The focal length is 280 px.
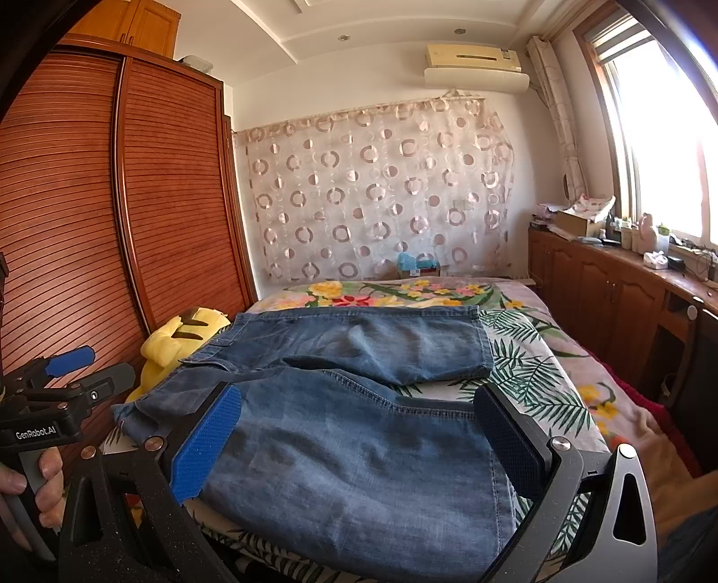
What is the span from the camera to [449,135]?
67.60 inches

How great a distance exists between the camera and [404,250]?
2101mm

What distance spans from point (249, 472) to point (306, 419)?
0.063 metres

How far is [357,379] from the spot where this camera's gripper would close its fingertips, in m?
0.104

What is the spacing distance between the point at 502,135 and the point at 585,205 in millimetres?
830

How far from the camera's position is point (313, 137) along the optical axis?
1.905m

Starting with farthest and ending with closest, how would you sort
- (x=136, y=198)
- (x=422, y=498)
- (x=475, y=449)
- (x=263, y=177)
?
(x=263, y=177) → (x=136, y=198) → (x=475, y=449) → (x=422, y=498)

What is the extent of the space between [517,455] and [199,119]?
1592mm

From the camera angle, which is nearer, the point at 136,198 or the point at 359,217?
the point at 136,198

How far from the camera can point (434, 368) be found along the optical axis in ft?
0.793

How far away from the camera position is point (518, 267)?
1920 millimetres

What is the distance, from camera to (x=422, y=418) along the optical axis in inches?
7.39

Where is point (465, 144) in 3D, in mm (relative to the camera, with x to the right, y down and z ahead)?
(823, -1227, 1710)

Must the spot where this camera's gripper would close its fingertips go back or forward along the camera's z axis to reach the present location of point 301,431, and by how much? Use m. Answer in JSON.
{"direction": "forward", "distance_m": 0.051}

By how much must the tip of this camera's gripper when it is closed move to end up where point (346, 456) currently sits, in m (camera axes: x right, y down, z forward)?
(-0.007, 0.057, 0.032)

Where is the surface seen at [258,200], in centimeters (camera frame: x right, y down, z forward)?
(-81.7, -92.2, 214.7)

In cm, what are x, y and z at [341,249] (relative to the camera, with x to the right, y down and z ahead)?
(-11.0, -47.4, 217.9)

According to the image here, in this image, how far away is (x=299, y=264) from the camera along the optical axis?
2.285 metres

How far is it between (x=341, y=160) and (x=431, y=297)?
4.570 feet

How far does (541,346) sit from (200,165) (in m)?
1.459

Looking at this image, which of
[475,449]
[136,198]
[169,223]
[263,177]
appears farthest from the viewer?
[263,177]

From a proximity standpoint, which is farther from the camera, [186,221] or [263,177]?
[263,177]

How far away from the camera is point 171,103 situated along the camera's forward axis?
0.788 m

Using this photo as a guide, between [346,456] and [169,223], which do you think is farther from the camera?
[169,223]

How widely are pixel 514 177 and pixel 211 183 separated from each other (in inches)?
80.63

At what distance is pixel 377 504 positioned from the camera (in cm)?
12.3

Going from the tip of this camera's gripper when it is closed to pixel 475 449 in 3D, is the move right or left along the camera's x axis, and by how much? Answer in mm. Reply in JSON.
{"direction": "right", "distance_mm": 77}
